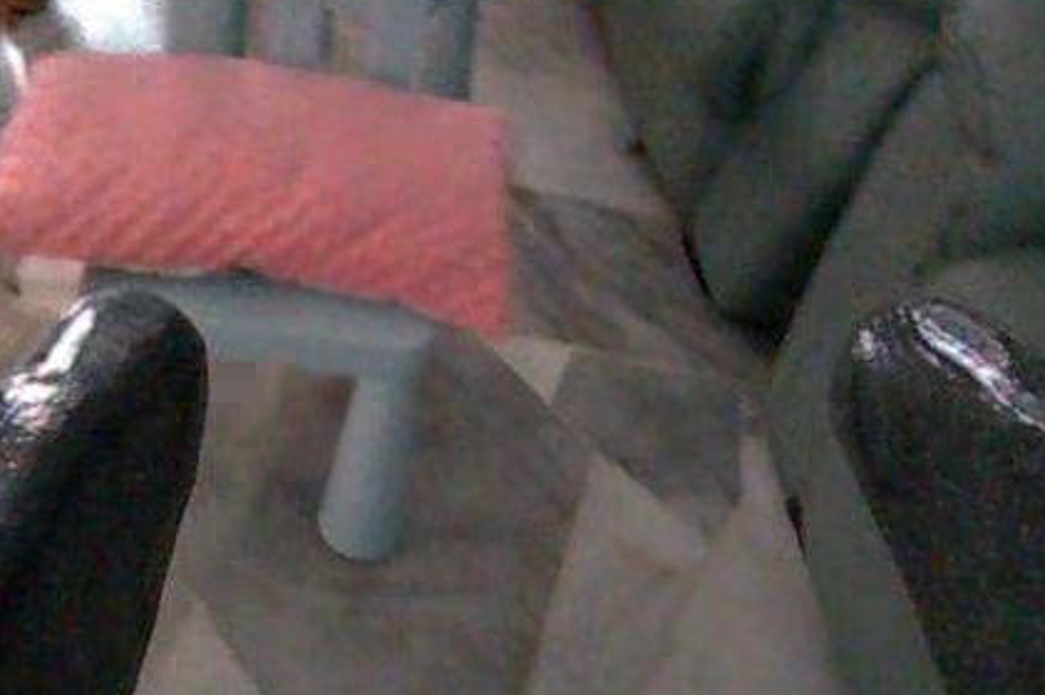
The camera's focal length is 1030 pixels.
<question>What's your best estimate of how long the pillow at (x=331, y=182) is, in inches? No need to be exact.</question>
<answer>15</answer>
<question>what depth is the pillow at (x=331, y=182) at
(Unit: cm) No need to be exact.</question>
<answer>77</answer>
